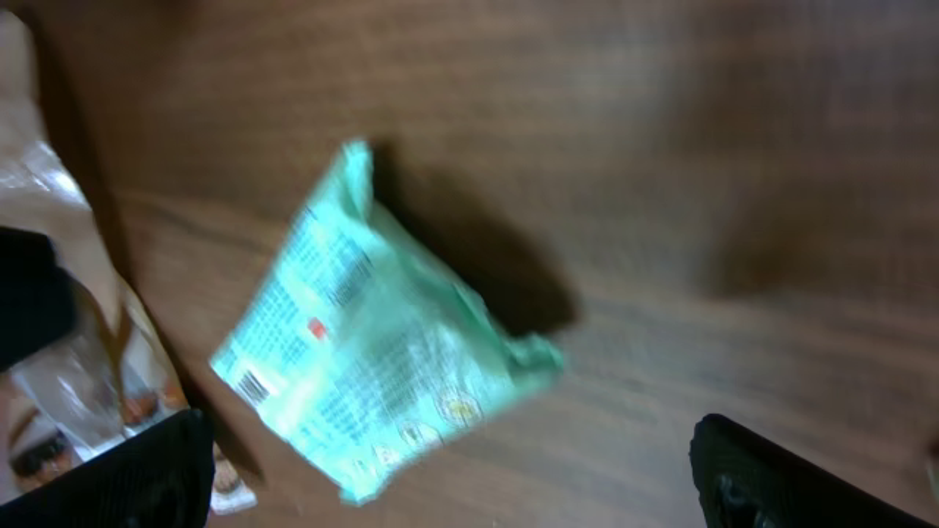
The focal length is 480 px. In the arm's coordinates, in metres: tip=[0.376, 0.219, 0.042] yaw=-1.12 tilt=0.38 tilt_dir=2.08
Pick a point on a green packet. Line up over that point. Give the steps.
Green packet: pixel (370, 360)
Where the gripper would land: (510, 351)
Gap right in the picture ≈ -0.039 m
Gap up in the picture ≈ -0.011 m
Picture right, in the arm's axes = (cos(yaw), sin(yaw)) = (cos(-1.12), sin(-1.12)) = (0.436, -0.900)
Picture up, in the arm's axes = (-sin(yaw), cos(yaw)) = (0.900, 0.436)
Move = gap right * picture right + gap up * picture up = -0.039 * (0.436, -0.900) + (-0.011) * (0.900, 0.436) = (-0.027, 0.030) m
New position = tip + move = (0.376, 0.219) + (-0.027, 0.030) = (0.349, 0.249) m
Distance to move = sqrt((-0.027)^2 + 0.030^2) = 0.040 m
Lined up before the move (within 0.02 m)? 0.040 >= 0.02, so no
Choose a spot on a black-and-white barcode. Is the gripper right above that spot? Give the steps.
Black-and-white barcode: pixel (253, 390)
Where the gripper would land: (510, 351)
Gap right in the picture ≈ -0.093 m
Gap up in the picture ≈ -0.043 m
Picture right, in the arm's axes = (cos(yaw), sin(yaw)) = (cos(-1.12), sin(-1.12)) = (0.436, -0.900)
Picture up, in the arm's axes = (-sin(yaw), cos(yaw)) = (0.900, 0.436)
Move = gap right * picture right + gap up * picture up = -0.093 * (0.436, -0.900) + (-0.043) * (0.900, 0.436) = (-0.079, 0.065) m
New position = tip + move = (0.376, 0.219) + (-0.079, 0.065) = (0.297, 0.284) m
Distance to move = sqrt((-0.079)^2 + 0.065^2) = 0.102 m
Lined up (within 0.02 m)? 0.102 >= 0.02, so no
